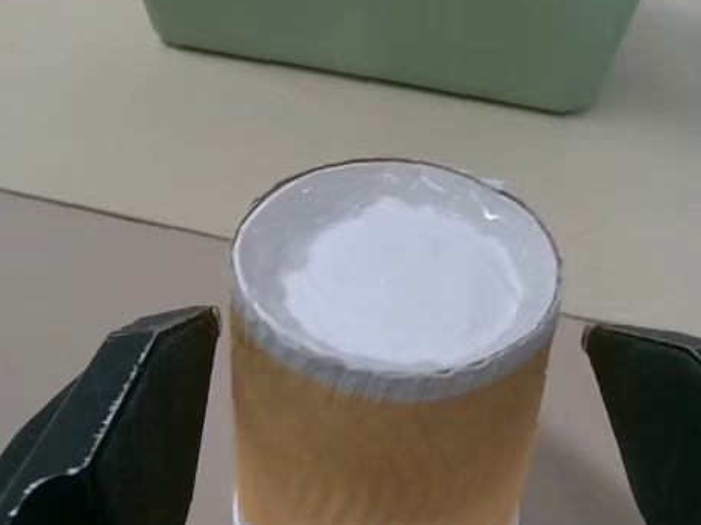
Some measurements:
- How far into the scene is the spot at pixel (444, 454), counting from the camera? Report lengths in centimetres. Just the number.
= 8.4
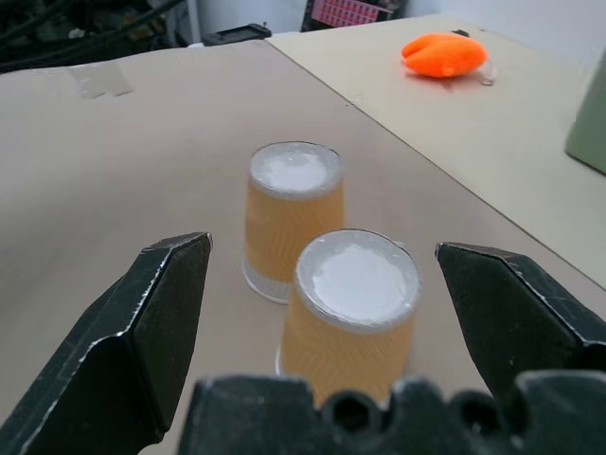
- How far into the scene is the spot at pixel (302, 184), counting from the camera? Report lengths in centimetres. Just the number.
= 20.3
